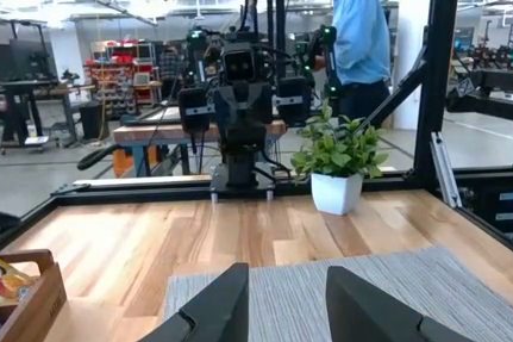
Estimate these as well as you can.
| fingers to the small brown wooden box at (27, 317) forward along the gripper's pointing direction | 199mm |
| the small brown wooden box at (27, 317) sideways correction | Left: 222mm |
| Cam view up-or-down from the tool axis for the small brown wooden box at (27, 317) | Down |
